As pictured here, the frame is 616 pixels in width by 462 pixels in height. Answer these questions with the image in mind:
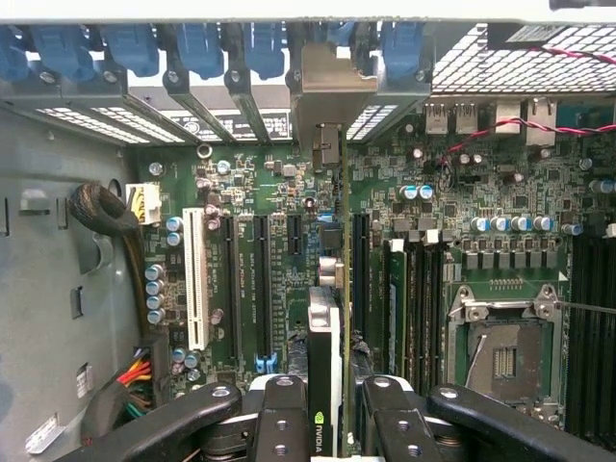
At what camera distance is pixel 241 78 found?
0.123 meters

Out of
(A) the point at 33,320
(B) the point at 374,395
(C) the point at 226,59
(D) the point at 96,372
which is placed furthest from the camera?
(D) the point at 96,372

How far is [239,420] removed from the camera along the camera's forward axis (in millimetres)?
89

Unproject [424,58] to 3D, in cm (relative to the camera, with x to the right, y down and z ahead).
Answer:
(3.9, -5.8, 12.3)

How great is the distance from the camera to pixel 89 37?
0.117 meters

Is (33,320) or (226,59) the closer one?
(226,59)

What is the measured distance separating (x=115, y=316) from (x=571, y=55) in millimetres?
241

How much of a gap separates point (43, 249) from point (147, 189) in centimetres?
7.0

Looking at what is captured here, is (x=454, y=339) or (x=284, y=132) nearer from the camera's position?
(x=284, y=132)

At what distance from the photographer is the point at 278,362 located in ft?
0.800

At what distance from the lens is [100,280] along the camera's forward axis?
7.88 inches

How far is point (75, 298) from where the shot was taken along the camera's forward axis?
7.00 inches

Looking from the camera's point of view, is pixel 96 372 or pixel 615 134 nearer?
pixel 96 372

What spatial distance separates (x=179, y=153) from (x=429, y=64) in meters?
0.160

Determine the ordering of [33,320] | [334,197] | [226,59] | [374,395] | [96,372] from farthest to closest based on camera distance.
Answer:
[334,197]
[96,372]
[33,320]
[226,59]
[374,395]

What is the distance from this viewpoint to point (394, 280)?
22.4 cm

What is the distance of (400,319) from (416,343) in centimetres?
4.0

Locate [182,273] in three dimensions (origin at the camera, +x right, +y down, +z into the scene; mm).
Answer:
(-78, 24, 237)

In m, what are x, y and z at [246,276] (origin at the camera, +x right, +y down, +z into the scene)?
(-0.038, 0.026, 0.239)

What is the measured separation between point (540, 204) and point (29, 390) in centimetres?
28.6

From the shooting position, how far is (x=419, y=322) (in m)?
0.241

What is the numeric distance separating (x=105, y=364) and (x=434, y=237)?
0.196 metres

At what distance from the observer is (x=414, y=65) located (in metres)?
0.116
